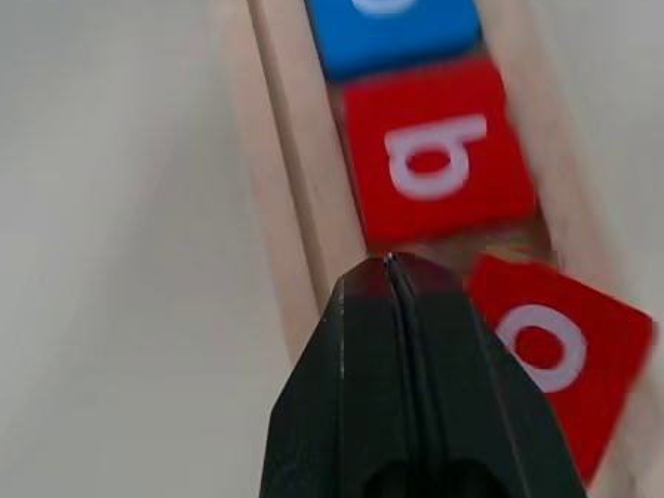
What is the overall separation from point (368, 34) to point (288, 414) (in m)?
0.072

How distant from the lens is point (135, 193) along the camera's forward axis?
0.416ft

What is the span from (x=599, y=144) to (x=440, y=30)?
4.2cm

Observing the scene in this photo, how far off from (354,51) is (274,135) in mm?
21

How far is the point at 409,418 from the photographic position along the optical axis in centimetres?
6.2

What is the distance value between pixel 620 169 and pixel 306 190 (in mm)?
64

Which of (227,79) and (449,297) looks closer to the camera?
(449,297)

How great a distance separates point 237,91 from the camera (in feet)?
0.366

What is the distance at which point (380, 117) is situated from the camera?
0.341 ft

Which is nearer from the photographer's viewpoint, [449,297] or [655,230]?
[449,297]

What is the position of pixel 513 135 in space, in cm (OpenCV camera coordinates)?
(3.2, -2.0, 10.2)

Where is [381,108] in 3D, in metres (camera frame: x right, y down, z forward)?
(0.009, -0.025, 0.104)

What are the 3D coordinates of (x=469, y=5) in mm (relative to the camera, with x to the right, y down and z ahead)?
(25, -45, 105)

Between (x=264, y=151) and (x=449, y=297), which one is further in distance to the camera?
(x=264, y=151)

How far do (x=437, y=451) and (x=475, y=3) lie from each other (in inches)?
3.32

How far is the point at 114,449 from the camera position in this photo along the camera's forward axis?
11.9 centimetres

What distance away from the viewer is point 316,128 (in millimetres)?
109

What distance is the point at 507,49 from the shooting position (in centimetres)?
10.8

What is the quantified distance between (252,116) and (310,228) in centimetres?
2.4

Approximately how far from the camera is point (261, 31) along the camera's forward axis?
113mm

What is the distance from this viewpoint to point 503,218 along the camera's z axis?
10.1cm
